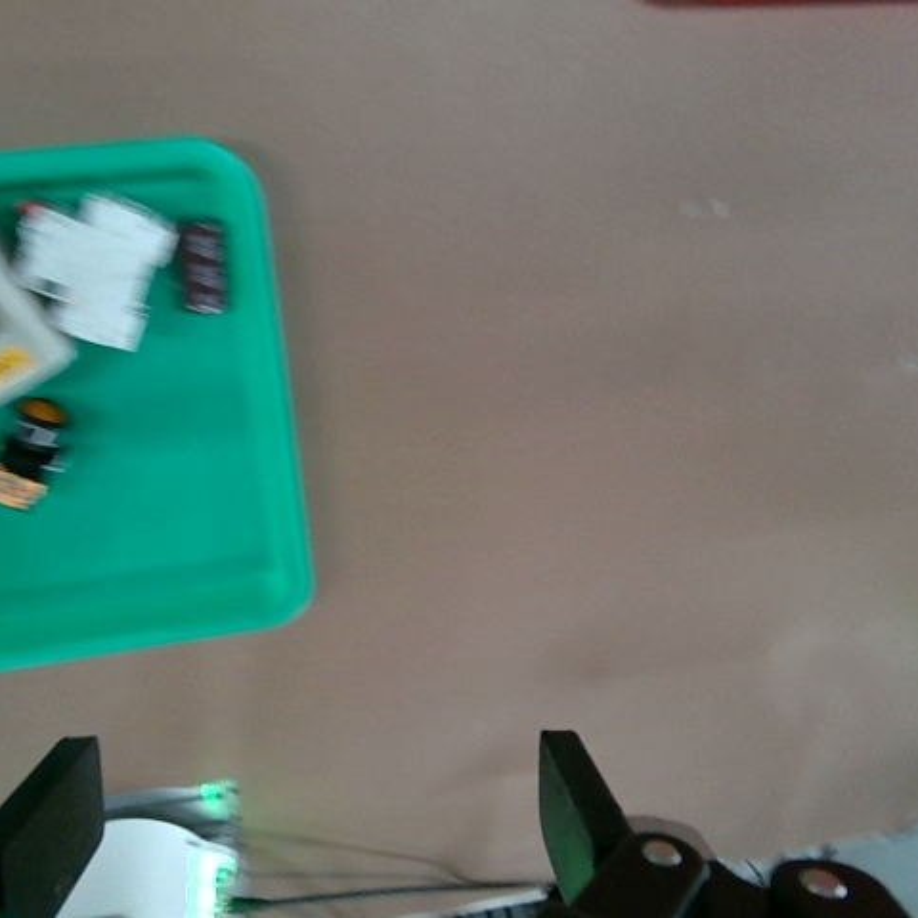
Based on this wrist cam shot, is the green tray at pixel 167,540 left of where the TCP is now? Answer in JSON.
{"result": true}
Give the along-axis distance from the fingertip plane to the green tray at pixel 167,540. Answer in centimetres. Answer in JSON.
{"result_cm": 36.3}
